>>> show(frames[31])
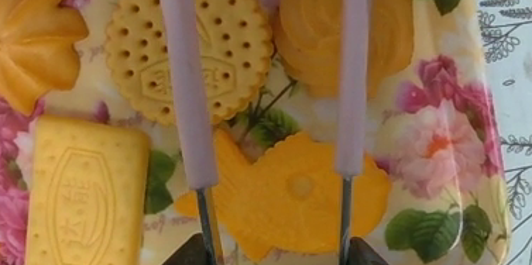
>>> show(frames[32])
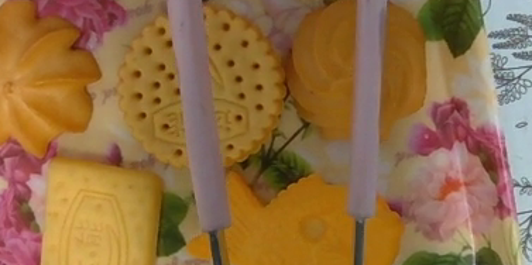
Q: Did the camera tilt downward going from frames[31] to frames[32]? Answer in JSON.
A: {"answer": "no"}
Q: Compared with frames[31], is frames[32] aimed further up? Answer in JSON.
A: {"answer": "yes"}
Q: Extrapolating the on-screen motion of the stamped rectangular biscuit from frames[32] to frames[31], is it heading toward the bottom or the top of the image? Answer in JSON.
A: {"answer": "the top"}
